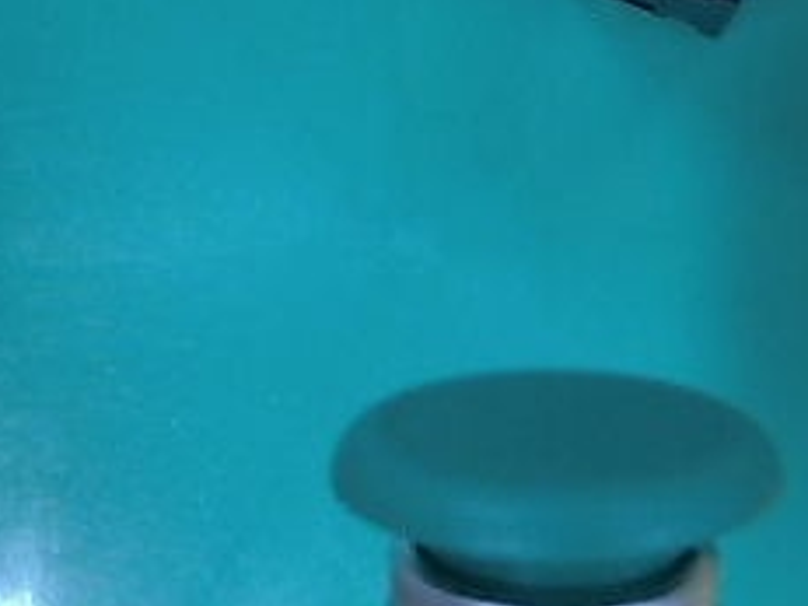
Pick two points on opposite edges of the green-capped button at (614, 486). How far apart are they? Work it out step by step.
True size ≈ 4.0 cm
Edges: (334, 486), (778, 486)
Size in pixels = 778 - 334 = 444 px
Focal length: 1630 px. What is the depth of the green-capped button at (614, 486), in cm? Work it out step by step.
Distance from the camera = focal length * true size / size in pixels = 1630 * 4.0 / 444 = 14.7 cm
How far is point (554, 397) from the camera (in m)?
0.161
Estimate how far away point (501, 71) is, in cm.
27.2
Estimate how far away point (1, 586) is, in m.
0.280
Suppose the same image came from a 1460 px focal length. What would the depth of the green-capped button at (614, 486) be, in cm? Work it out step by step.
Distance from the camera = focal length * true size / size in pixels = 1460 * 4.0 / 444 = 13.2 cm
